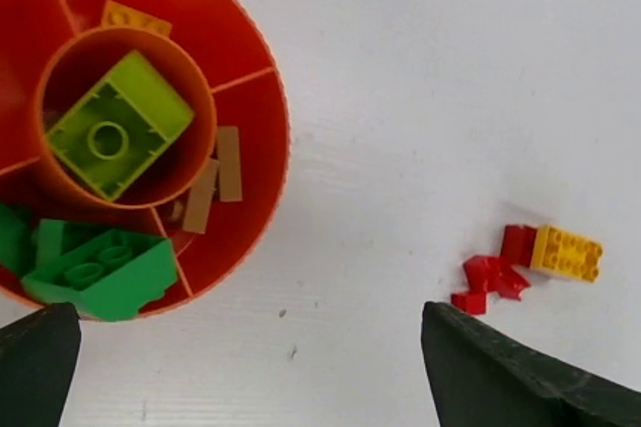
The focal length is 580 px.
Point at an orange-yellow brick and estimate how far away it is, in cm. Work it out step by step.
Location: (567, 254)
Edge pixels: (561, 276), (573, 234)
Size in the image = sqrt((573 - 561)**2 + (276 - 234)**2) = 44 px
Physical size ~ 3.2 cm
Distance = focal length * physical size / size in the image = 580 * 3.2 / 44 = 42.2 cm
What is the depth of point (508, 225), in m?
0.437
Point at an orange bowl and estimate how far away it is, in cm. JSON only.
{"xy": [3, 40], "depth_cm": 26.0}
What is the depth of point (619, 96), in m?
0.491
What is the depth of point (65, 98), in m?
0.215
